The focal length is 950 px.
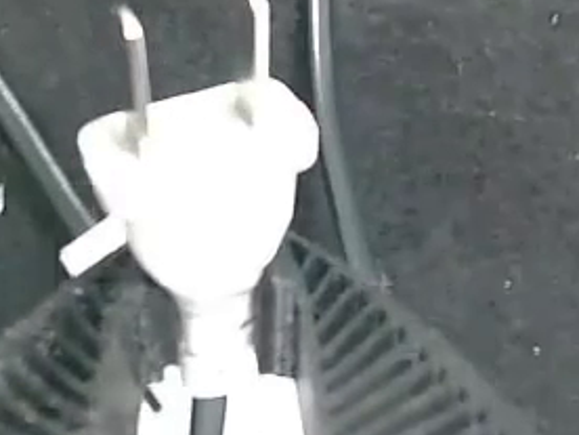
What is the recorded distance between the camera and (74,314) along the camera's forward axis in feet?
0.356

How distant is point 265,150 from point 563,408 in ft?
0.324

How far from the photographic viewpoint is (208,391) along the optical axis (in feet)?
0.403

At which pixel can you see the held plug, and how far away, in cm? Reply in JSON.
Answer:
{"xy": [200, 183], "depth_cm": 11.0}

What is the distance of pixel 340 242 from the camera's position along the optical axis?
6.82 inches

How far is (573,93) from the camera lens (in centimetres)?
18.1

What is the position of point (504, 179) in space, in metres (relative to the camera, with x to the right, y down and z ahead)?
(0.040, -0.007, 0.179)

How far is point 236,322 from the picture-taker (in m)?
0.120

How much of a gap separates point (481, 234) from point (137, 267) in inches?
3.22

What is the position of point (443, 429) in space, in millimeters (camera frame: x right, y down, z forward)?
(15, 20, 94)

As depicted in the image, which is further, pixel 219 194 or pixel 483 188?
pixel 483 188

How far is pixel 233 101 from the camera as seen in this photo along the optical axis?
4.50 inches

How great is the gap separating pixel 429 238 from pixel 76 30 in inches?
2.90

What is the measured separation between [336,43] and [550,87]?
0.139 feet

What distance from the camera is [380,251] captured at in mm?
175

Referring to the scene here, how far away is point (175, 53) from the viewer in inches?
6.55
